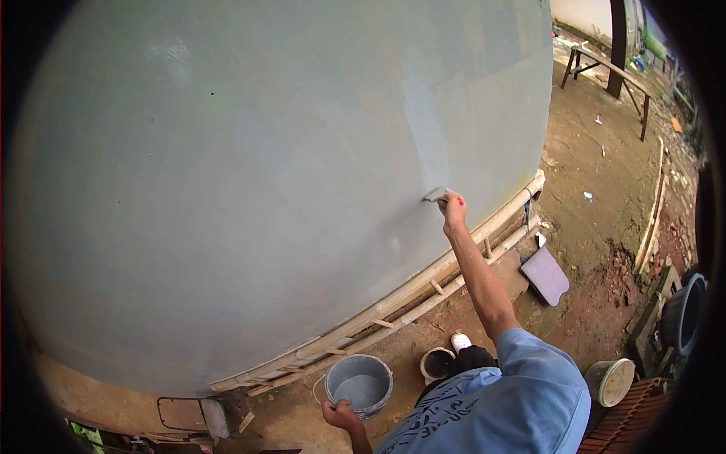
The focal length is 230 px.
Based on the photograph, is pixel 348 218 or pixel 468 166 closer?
pixel 348 218

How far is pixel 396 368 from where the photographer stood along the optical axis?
140.9cm

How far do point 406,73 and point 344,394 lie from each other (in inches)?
37.02

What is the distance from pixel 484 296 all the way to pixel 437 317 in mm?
1191

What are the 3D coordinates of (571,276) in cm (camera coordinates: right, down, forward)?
(157.4, 42.0, 116.7)

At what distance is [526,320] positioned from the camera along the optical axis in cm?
117.8

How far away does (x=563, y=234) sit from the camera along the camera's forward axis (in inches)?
53.11

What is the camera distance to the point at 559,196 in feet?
4.828

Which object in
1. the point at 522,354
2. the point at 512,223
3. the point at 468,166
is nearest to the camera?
the point at 522,354

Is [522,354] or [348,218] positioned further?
[348,218]

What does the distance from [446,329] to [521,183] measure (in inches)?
42.04

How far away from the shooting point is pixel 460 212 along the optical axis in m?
0.557

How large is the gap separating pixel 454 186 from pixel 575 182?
174.9cm

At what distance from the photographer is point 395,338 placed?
1.502 metres

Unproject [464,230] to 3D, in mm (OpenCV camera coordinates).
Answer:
(248, 23, 523)

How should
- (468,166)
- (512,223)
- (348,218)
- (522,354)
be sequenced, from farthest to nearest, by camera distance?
1. (512,223)
2. (468,166)
3. (348,218)
4. (522,354)

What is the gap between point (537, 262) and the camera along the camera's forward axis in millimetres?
1263

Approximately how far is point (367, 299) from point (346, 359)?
572 mm

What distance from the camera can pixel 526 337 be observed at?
10.81 inches

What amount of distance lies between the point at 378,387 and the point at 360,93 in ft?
2.795

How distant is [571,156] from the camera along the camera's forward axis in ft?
4.982

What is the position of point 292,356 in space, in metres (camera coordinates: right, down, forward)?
(-0.438, 0.858, 1.247)
